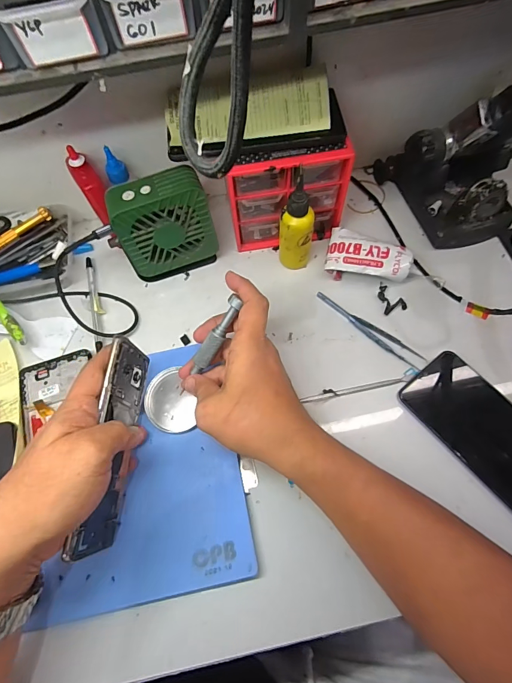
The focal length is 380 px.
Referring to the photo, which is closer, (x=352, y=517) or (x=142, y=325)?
(x=352, y=517)

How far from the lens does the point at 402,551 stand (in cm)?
26.4

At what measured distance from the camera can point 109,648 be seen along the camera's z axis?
30.9cm

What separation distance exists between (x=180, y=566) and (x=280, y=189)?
36.9cm

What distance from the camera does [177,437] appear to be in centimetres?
36.7

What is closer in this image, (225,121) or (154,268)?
(225,121)

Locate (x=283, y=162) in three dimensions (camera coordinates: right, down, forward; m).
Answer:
(0.026, -0.169, 0.361)

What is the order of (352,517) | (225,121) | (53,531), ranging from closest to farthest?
1. (53,531)
2. (352,517)
3. (225,121)

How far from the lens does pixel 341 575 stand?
31.7cm

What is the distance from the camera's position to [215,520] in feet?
1.101

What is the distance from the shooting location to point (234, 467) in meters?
0.353

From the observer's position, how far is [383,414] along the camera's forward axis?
37.0cm

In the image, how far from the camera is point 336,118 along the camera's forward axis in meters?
0.357

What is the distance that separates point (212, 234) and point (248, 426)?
0.232 metres

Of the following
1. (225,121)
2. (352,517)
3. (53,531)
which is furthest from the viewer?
(225,121)

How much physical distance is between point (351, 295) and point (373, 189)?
0.168 m

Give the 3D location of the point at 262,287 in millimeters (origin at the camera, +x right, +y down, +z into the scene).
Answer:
(8, -64, 446)

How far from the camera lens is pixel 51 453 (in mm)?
229

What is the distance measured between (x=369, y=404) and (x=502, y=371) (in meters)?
0.143

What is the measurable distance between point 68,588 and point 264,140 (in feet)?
1.425

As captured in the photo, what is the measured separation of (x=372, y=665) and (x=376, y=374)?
1.115ft

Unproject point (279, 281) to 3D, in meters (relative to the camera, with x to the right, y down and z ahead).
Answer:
(0.028, -0.071, 0.448)

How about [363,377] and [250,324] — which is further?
[363,377]
